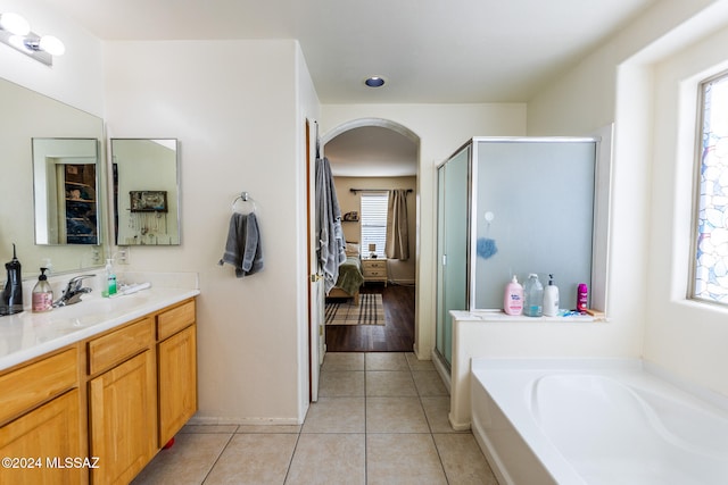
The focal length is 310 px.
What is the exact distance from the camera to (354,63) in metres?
2.17

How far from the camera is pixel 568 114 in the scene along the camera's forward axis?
2279mm

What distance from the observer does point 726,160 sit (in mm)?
1539

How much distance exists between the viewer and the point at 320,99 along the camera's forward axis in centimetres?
282

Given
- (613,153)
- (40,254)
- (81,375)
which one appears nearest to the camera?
(81,375)

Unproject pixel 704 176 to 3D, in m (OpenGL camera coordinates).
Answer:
(1.79, 0.35, -1.63)

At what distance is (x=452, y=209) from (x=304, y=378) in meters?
1.69

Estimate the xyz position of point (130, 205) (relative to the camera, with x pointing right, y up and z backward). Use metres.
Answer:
(-1.47, 0.24, -1.95)

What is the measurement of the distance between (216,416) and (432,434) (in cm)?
139

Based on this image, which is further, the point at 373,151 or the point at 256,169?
the point at 373,151

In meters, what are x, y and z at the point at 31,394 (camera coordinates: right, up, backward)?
(-1.06, -0.48, -0.99)

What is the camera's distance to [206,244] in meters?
1.97

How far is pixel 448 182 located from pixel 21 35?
261 cm

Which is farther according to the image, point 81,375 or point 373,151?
point 373,151

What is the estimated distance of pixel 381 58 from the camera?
2.12 meters

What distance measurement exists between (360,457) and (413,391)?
81 centimetres

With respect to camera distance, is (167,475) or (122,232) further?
(122,232)

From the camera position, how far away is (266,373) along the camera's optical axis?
200 centimetres

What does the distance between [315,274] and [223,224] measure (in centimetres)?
73

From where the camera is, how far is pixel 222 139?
76.9 inches

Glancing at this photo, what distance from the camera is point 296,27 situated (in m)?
1.80

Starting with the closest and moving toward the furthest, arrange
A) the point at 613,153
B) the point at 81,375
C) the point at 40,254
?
1. the point at 81,375
2. the point at 40,254
3. the point at 613,153

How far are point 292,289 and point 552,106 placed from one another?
8.06 feet
